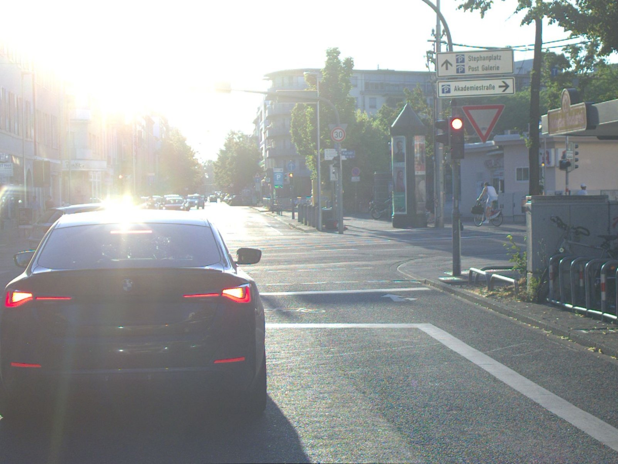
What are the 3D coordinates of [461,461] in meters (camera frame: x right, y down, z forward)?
(0.89, 1.33, 7.75)

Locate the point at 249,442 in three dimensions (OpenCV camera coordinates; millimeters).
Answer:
(-379, 1330, 8449)

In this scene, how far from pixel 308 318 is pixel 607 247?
456cm

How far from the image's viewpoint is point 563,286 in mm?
17660

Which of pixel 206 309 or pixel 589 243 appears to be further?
pixel 589 243

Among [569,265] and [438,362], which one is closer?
[438,362]

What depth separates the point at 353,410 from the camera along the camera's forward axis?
968 centimetres

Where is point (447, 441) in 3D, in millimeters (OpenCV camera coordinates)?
(883, 1331, 8476)

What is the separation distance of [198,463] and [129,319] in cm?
122

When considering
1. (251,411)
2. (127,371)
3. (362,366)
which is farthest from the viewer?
(362,366)

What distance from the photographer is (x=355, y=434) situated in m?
8.61

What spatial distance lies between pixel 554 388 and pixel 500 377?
0.62 m

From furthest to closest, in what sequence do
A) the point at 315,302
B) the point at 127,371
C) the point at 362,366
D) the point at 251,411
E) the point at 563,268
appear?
the point at 315,302, the point at 563,268, the point at 362,366, the point at 251,411, the point at 127,371

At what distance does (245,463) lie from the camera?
7685 millimetres

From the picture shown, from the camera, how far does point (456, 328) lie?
1594 cm

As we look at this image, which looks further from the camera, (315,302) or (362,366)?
(315,302)

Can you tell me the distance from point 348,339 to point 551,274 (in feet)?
16.8

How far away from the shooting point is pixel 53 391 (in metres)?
8.55

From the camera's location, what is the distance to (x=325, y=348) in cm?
1380

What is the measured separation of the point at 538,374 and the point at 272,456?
14.5 ft

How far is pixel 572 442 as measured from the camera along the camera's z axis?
8.46 meters

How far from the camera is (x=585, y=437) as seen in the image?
8.72m

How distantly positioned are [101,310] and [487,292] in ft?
44.3
